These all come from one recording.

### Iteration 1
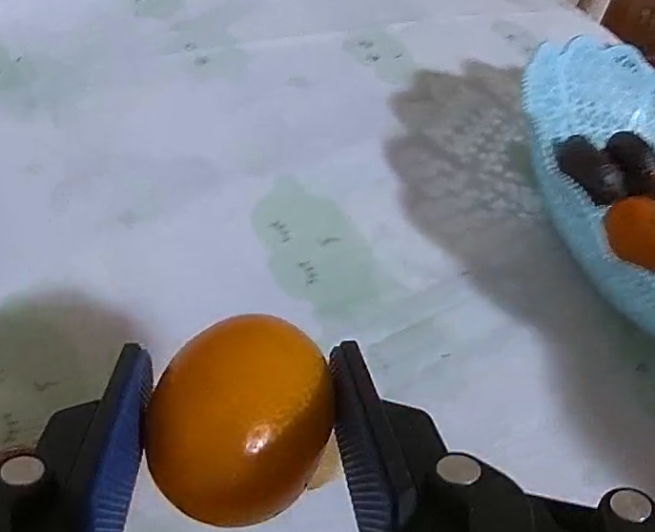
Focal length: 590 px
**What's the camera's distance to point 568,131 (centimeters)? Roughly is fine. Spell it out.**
Thirty centimetres


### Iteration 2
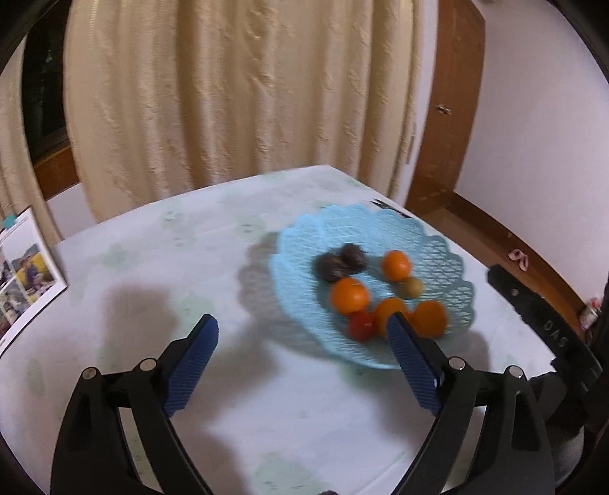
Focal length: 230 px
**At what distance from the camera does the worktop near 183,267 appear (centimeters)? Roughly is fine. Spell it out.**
Twenty-seven centimetres

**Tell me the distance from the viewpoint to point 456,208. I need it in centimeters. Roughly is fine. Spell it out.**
Two hundred three centimetres


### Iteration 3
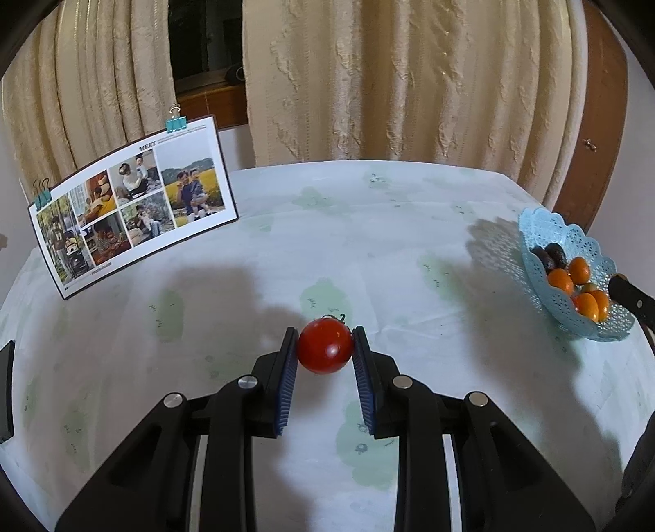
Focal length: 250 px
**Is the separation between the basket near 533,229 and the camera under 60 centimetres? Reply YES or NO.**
YES

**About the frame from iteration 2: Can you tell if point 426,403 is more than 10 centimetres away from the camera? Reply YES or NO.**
NO

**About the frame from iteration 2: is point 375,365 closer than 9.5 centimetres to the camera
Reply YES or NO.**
NO

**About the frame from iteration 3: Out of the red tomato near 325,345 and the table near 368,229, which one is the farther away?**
The table

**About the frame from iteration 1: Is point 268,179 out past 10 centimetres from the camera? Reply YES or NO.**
YES

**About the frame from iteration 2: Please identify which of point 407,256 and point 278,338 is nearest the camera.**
Point 278,338

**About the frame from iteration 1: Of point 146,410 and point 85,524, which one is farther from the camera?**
Point 146,410

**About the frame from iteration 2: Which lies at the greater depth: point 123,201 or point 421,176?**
Point 421,176

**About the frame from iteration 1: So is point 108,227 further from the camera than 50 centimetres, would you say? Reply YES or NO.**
NO

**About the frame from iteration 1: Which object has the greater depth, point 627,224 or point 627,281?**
Point 627,224

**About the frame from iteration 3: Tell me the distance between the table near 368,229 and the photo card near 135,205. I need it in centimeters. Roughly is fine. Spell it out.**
Twenty-nine centimetres

